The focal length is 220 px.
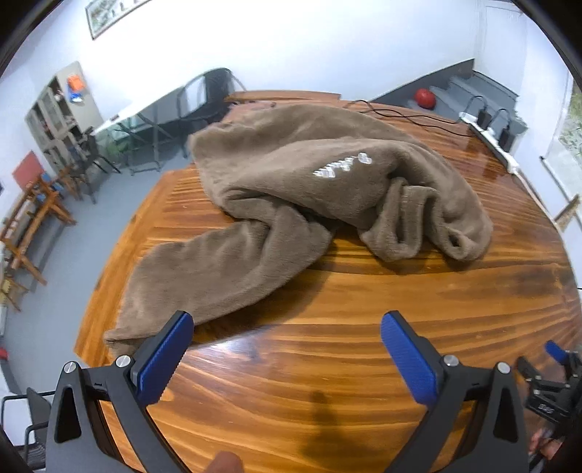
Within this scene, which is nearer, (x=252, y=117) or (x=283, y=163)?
(x=283, y=163)

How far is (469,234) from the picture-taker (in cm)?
22.7

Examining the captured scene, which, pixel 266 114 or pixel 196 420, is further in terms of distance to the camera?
pixel 266 114

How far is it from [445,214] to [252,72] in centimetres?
215.5

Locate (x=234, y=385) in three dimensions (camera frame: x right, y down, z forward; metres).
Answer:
(-0.054, 0.142, 0.196)

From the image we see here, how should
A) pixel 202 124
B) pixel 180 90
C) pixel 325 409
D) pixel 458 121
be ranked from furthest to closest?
pixel 202 124
pixel 180 90
pixel 458 121
pixel 325 409

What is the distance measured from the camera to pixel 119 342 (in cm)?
18.9

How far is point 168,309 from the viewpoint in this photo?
0.220m

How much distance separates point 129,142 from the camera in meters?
1.904

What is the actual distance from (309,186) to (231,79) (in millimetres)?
2174

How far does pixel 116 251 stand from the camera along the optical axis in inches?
12.82

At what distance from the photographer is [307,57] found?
1.429 metres

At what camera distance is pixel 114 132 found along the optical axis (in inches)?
79.04

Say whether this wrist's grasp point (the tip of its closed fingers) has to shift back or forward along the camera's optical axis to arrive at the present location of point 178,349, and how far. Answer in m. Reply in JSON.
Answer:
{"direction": "back", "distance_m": 0.043}

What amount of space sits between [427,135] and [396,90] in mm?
1719

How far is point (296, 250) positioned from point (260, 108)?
21.83 inches

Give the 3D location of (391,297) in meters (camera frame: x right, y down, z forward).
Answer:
(0.120, 0.057, 0.232)

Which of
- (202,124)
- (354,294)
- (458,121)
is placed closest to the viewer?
(354,294)

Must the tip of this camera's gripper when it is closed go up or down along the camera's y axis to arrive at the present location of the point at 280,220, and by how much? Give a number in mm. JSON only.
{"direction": "up", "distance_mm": 67}

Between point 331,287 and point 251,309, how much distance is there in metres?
0.094

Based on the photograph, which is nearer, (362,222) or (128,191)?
(362,222)

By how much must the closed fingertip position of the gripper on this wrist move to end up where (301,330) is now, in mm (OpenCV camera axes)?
(16, 52, 95)

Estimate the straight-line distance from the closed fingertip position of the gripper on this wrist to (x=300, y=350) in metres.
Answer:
0.109

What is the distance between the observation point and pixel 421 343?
7.4cm

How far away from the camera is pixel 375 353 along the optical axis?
7.79 inches

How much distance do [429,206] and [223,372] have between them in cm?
30.4

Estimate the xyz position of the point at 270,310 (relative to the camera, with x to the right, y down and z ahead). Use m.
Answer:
(-0.018, 0.070, 0.242)
